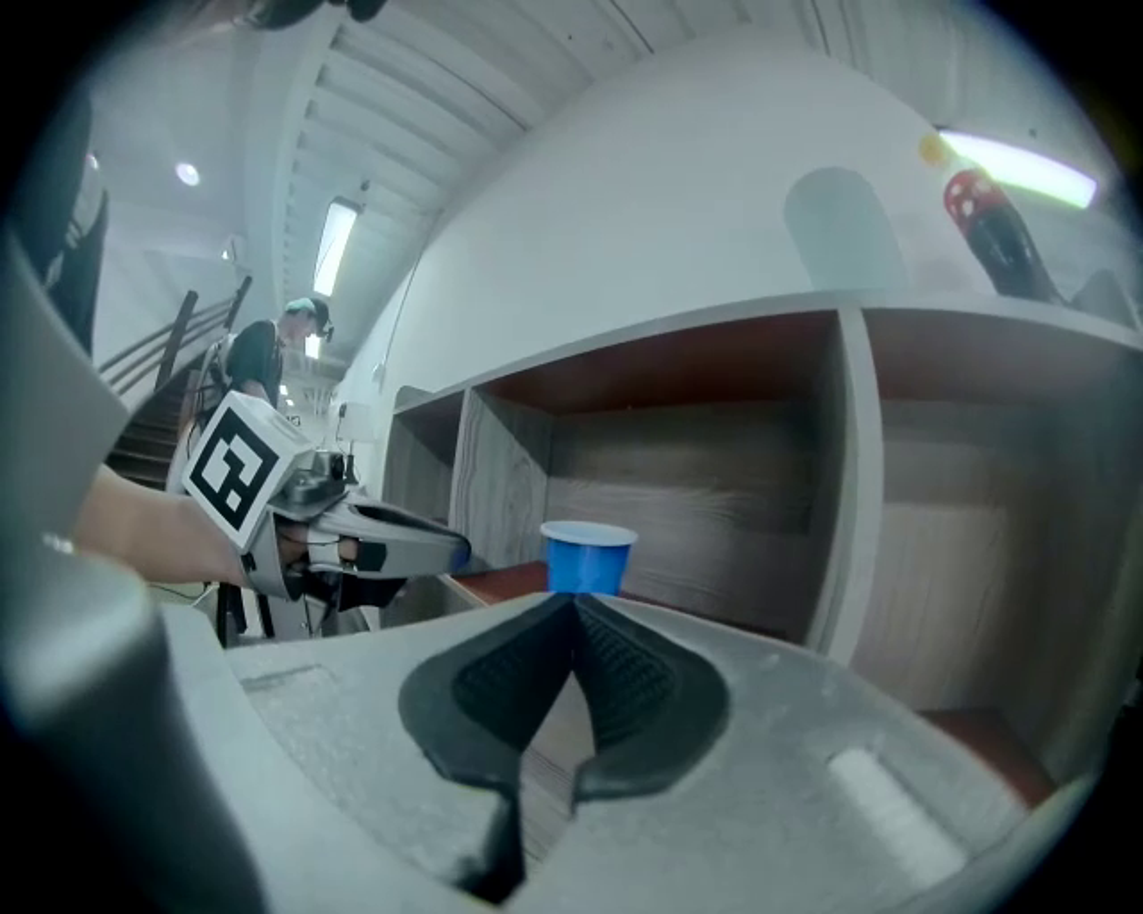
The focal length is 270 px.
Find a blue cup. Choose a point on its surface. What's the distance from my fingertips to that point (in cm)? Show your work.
Where the fingertips would meet: pixel (557, 582), depth ≈ 10.7 cm
Blue cup: pixel (586, 557), depth ≈ 17.6 cm
Ahead = object depth - fingertip depth = 17.6 - 10.7 = 6.9 cm
Right of the fingertips ≈ 1.6 cm
Down from the fingertips ≈ 1.6 cm
Straight-line distance = √(ahead² + right² + down²) = √(6.9² + 1.6² + 1.6²) = 7.3 cm
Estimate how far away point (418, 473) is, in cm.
50.8
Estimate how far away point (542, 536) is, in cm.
35.9
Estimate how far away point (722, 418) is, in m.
0.23
